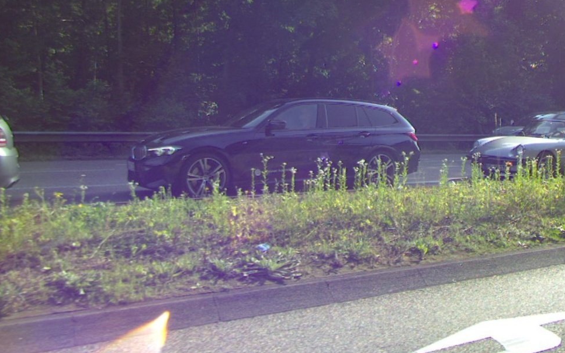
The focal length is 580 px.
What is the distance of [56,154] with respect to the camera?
669 inches

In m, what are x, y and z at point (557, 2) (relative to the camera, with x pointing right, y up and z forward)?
(14.55, 8.82, 28.34)

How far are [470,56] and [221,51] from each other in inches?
411

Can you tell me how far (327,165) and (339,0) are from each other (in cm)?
1853

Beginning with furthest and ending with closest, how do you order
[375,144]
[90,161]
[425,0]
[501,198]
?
[425,0]
[90,161]
[375,144]
[501,198]

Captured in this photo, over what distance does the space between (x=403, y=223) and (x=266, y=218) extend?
5.23 ft

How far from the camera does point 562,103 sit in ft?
109

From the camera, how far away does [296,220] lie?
6.32m

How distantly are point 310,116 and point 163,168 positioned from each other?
8.23 ft

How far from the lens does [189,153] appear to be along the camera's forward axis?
7894mm

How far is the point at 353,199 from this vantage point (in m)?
6.81

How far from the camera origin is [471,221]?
6843mm

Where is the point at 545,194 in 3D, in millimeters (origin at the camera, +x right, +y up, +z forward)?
(3842, -266, 8063)

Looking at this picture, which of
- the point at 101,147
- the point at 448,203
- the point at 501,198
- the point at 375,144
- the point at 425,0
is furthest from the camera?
the point at 425,0

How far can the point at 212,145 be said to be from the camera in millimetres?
8137

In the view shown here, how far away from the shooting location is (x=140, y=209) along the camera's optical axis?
20.2 ft

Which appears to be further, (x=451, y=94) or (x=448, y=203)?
(x=451, y=94)

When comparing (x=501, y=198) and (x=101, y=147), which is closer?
(x=501, y=198)

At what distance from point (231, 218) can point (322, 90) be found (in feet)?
64.8

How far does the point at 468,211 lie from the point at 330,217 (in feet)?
6.19

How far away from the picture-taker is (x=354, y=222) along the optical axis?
6.55 meters

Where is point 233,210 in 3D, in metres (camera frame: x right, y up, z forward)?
(-0.49, -0.32, 6.14)

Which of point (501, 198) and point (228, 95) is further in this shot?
point (228, 95)
